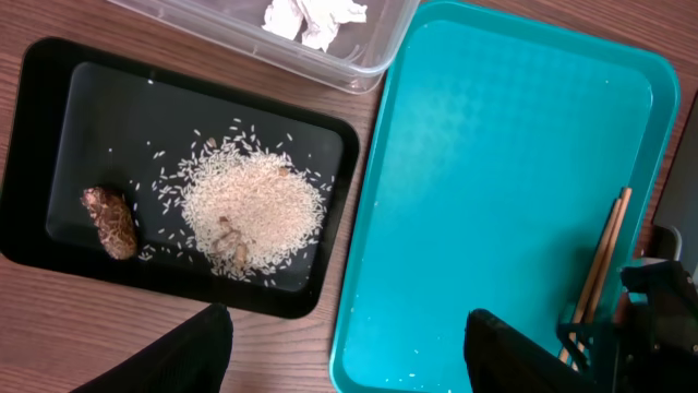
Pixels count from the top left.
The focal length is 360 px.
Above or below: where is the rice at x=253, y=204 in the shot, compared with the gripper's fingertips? above
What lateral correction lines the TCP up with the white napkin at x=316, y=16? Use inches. left by 1.1 inches
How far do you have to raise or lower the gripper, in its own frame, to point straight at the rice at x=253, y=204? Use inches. down by 3.2 inches
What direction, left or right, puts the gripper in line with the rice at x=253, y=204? left
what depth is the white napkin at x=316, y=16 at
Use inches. 11.5 inches
